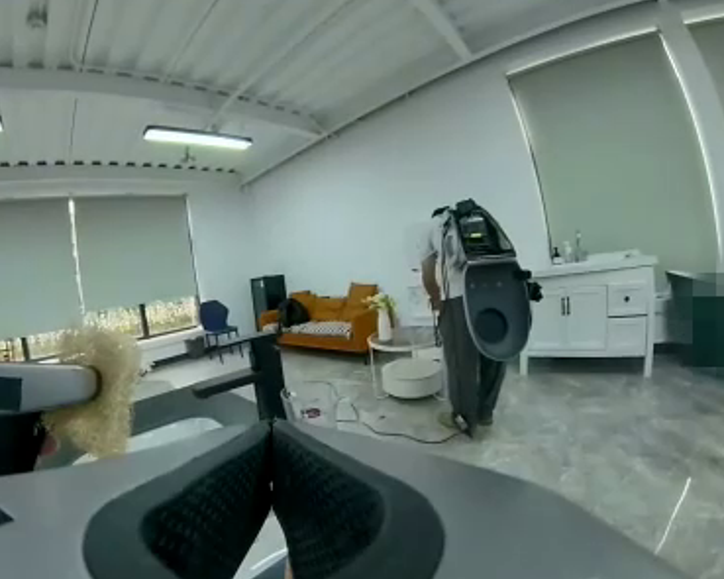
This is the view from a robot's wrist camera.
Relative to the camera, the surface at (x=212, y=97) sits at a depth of 2.27 metres.
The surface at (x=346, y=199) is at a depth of 3.58 metres.
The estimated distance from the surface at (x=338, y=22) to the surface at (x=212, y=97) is 1.35 metres.
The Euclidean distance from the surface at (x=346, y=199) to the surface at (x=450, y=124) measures 1.44 metres.
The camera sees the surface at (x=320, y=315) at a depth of 3.61 metres.
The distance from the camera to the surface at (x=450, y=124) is 2.80 metres.
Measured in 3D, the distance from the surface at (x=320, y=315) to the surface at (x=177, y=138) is 2.54 metres.
